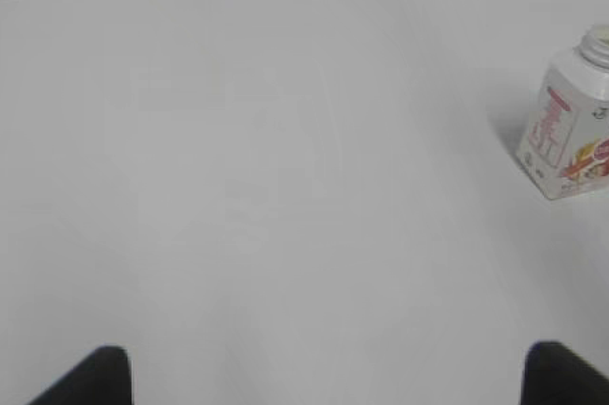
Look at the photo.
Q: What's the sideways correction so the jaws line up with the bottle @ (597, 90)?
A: Around 6.4 in right.
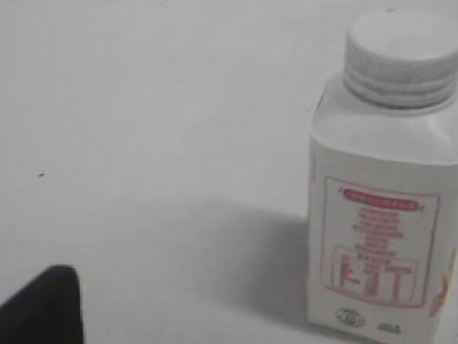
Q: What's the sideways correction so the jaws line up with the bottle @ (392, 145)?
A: Around 1.4 in right.
